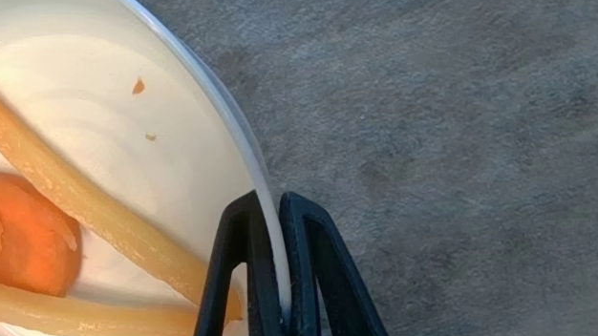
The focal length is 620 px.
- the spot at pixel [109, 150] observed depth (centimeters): 14.5
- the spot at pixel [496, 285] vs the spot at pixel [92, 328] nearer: spot at pixel [92, 328]
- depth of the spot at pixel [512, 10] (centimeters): 71.8
